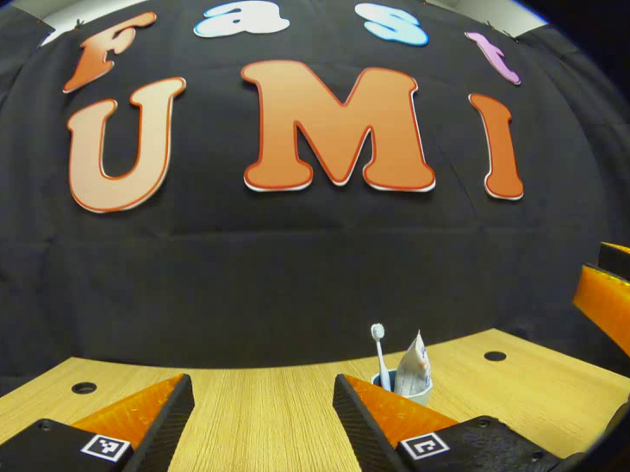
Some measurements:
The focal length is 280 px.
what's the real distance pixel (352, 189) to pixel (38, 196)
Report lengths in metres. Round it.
About 0.61 m
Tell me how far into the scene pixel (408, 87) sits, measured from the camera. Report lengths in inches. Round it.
About 18 in
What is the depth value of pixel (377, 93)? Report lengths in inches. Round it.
About 18 in
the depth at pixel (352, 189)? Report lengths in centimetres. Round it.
About 45 cm
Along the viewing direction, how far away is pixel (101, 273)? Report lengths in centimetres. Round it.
About 37 cm
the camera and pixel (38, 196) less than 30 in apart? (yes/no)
Yes
